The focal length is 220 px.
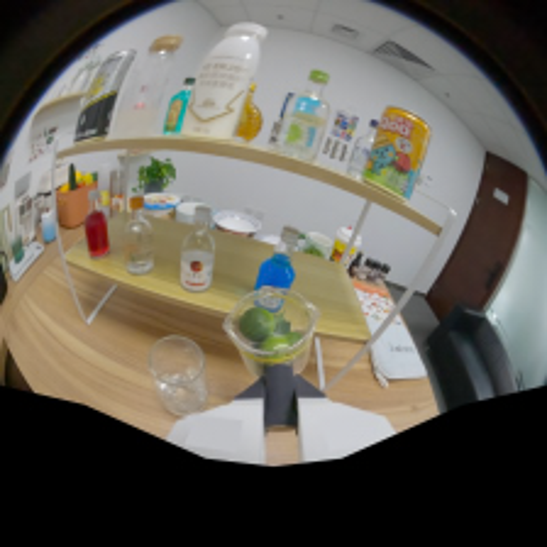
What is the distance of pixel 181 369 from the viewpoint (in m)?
0.266

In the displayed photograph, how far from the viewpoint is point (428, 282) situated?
239.1 centimetres

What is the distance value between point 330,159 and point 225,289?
187.2cm

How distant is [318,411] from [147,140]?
0.219m

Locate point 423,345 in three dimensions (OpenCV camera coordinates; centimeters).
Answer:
(147.7, 69.6, 162.9)

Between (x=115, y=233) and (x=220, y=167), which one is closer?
(x=115, y=233)

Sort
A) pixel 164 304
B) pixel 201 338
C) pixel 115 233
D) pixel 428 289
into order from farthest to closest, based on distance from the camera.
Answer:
pixel 428 289 → pixel 164 304 → pixel 201 338 → pixel 115 233

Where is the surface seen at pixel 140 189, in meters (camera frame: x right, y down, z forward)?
(-0.885, -0.571, 1.129)

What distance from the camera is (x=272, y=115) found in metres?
1.489

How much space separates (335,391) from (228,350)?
21.7 centimetres

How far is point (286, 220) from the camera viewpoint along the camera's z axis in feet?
6.773

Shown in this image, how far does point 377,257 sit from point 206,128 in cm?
244.5

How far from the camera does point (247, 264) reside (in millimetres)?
321

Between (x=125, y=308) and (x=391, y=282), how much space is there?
2737 millimetres

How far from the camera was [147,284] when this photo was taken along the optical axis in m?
0.228

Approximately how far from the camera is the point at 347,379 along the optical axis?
375 mm

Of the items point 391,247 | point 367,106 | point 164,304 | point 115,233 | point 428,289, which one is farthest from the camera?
point 428,289

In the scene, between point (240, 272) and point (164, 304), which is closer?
point (240, 272)

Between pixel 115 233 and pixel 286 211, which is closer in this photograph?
pixel 115 233

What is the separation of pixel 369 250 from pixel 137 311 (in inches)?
90.40

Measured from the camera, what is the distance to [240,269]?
1.001 ft

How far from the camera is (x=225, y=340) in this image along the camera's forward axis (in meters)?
0.383

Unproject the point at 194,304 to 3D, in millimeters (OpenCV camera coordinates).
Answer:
(-90, 33, 228)
